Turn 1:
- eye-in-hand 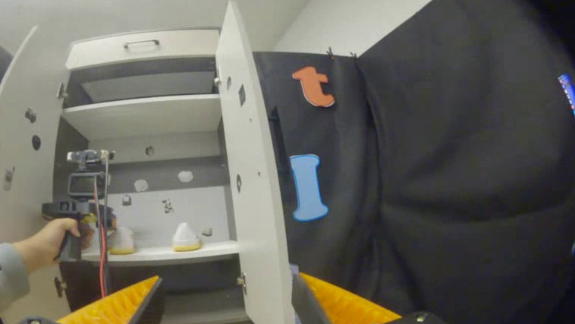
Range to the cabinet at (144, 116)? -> ~67.2 centimetres
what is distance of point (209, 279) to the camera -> ~74.4 centimetres
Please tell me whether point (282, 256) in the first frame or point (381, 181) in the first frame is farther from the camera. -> point (381, 181) in the first frame
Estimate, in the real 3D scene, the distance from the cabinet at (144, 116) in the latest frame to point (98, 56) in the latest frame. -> ~30.0 centimetres
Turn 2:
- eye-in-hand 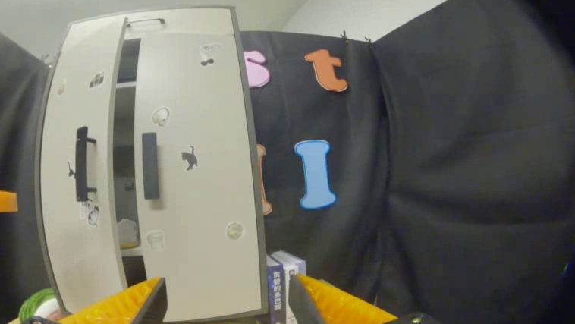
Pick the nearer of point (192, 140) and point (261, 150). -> point (192, 140)
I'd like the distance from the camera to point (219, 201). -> ~42.9 centimetres
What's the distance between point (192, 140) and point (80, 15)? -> ~194.6 centimetres
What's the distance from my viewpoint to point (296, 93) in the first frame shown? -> ~115.3 centimetres
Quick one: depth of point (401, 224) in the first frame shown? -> ~104.6 centimetres
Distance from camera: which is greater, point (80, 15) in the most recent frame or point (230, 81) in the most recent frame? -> point (80, 15) in the most recent frame
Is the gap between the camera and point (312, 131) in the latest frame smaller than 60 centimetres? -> no
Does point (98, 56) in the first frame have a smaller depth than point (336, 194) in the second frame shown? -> yes
